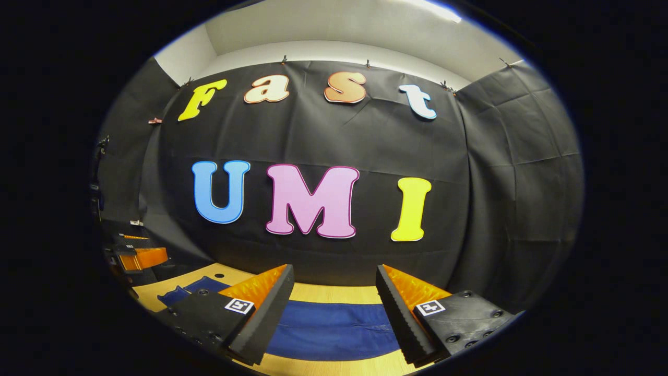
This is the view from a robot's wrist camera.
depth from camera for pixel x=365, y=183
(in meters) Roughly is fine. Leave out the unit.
0.60
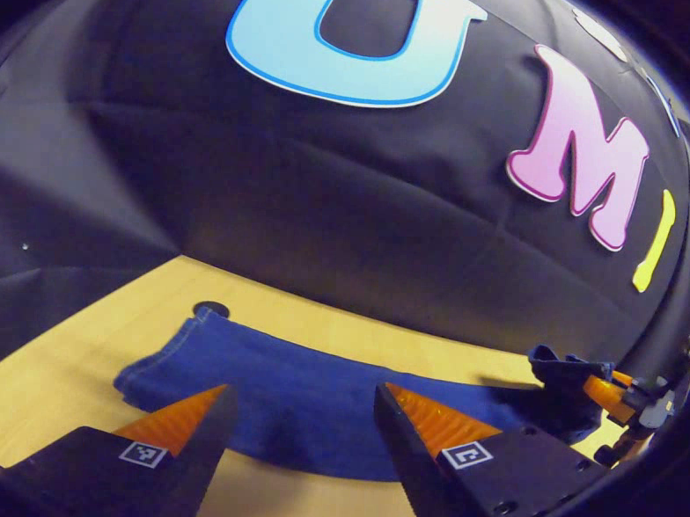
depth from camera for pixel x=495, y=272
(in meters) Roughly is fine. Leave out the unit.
0.41
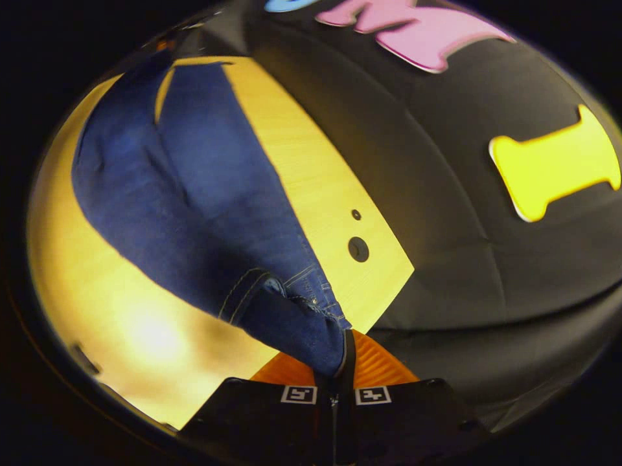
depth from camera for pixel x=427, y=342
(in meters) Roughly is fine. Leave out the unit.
0.43
